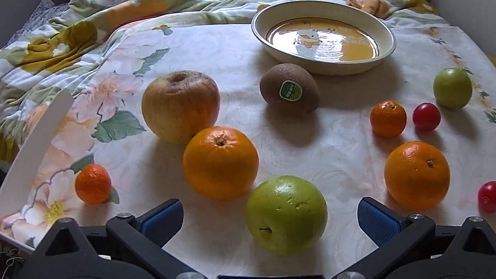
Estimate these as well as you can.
The z-distance from the camera to the kiwi is 0.248m.
To grasp the kiwi, the gripper must open about 0.057m.
Looking through the camera, the plate is about 0.340m away.
